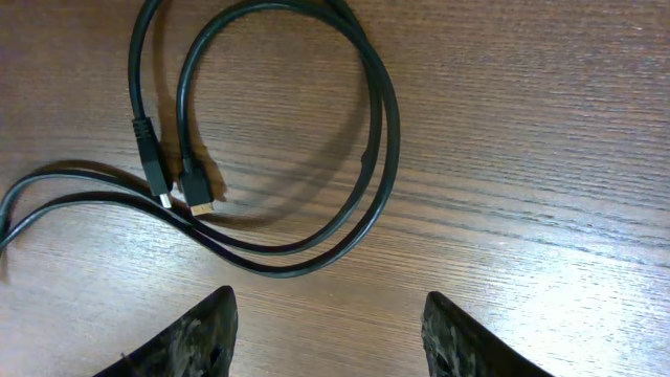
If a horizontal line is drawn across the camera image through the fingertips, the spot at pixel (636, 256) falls above it.
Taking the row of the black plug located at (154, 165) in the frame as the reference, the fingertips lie below it.
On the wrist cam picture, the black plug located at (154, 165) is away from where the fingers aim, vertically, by 2 mm up.
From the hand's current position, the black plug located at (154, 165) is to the left.
